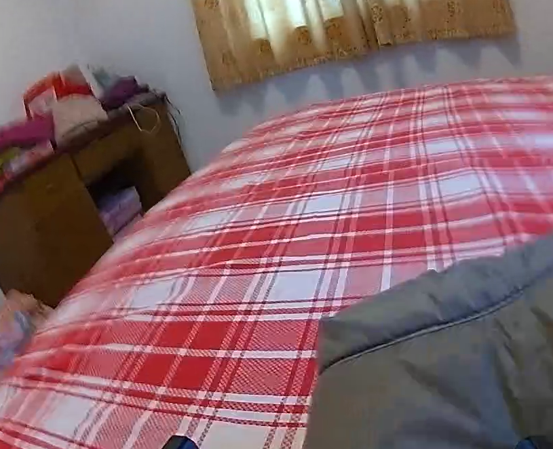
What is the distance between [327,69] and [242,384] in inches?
76.05

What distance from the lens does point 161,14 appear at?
202.5 centimetres

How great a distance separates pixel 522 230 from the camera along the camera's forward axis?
31.8 cm

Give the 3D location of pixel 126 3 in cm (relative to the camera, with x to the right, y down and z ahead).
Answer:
(-88.4, -128.6, 203.4)

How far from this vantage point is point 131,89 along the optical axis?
206.2 cm

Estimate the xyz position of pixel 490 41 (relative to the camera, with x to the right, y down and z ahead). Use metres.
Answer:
(0.926, -0.921, 1.651)

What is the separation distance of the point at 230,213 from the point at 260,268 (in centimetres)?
18.1

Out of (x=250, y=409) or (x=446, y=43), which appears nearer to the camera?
(x=250, y=409)

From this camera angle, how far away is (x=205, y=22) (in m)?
1.95

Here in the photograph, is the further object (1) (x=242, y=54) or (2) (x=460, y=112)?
(1) (x=242, y=54)

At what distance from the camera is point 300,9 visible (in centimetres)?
181.6

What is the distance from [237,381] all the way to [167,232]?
1.196 feet

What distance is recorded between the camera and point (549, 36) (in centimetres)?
152.6

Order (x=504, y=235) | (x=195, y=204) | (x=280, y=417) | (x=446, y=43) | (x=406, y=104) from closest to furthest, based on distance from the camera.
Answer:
1. (x=280, y=417)
2. (x=504, y=235)
3. (x=195, y=204)
4. (x=406, y=104)
5. (x=446, y=43)

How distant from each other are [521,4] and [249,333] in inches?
78.20

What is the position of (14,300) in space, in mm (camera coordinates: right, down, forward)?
(-1109, 235, 1489)

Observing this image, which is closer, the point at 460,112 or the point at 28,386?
the point at 28,386

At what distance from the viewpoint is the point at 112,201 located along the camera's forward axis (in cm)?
190.7

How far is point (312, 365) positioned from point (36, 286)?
1.63 meters

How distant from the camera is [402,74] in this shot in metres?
1.87

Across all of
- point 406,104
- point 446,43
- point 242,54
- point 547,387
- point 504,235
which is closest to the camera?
point 547,387

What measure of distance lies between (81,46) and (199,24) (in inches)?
32.68

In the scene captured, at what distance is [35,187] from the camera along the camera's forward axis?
1.39m
